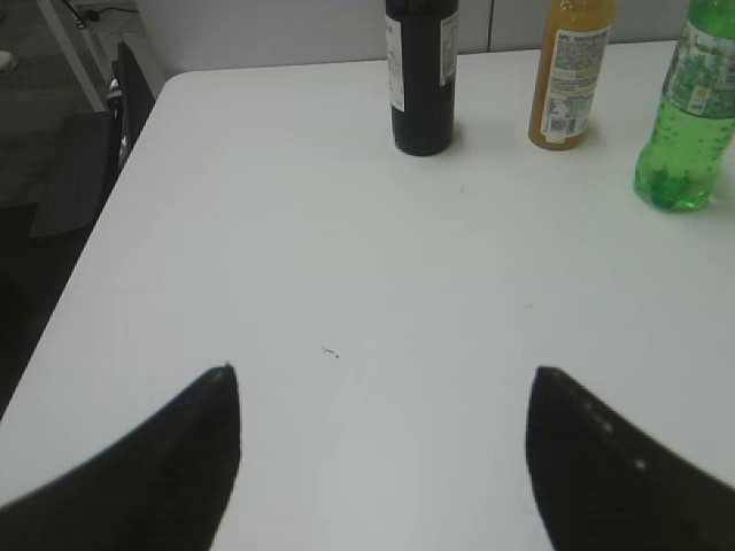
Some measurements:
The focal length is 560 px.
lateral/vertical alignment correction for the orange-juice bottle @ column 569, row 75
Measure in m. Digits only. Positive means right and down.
(+0.155, -0.052)
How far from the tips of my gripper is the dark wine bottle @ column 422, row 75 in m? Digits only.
0.401
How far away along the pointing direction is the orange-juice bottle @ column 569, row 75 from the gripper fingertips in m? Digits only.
0.380
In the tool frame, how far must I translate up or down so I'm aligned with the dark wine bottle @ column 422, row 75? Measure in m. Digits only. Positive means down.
-0.052
